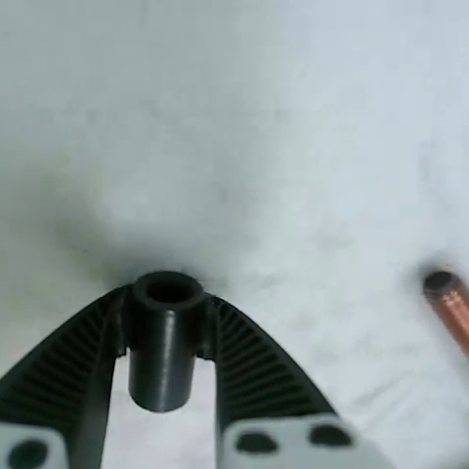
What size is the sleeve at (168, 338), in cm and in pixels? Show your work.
Actual size ≈ 4.1 cm
Opposite edges: (162, 411), (174, 272)
Size in the image = √((174 − 162)² + (411 − 272)²) = 140 px
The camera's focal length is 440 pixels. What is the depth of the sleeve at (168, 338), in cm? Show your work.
Depth = focal length × actual size ÷ size in the image = 440 × 4.1 ÷ 140 = 12.9 cm
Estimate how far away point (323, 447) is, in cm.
7.3
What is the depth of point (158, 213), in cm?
12.0
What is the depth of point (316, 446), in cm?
7.3
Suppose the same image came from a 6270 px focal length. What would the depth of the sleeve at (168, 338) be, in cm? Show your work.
Depth = focal length × actual size ÷ size in the image = 6270 × 4.1 ÷ 140 = 183.6 cm
